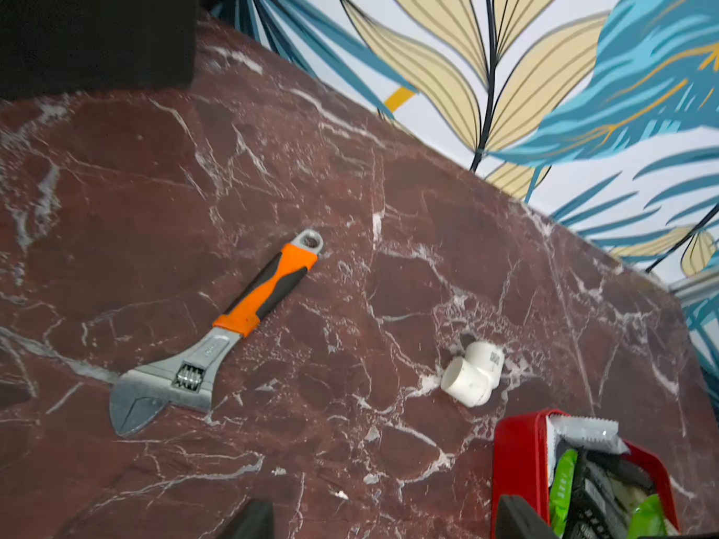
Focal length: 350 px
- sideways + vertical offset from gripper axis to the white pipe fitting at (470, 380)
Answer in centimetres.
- right: 7.9 cm, down: 10.8 cm
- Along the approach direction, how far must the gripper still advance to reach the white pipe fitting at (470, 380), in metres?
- ~0.196 m
